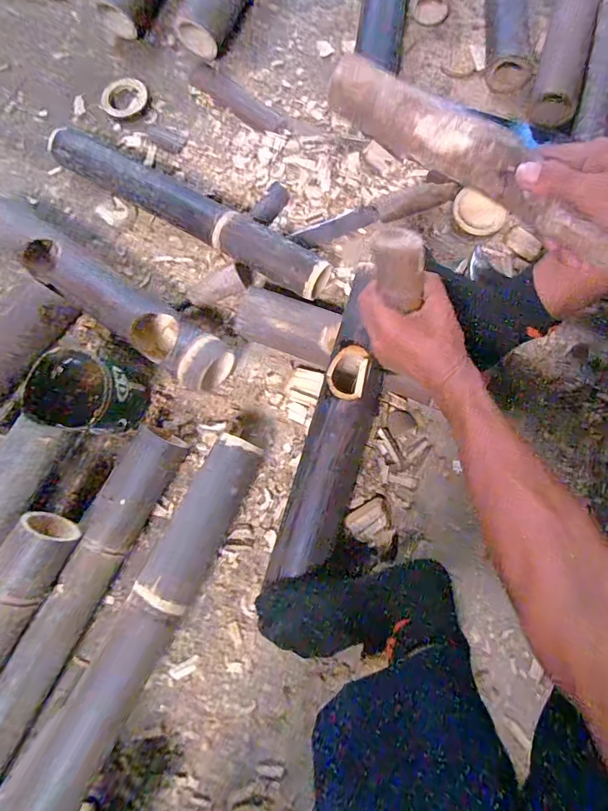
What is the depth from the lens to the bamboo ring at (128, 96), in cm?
74.1
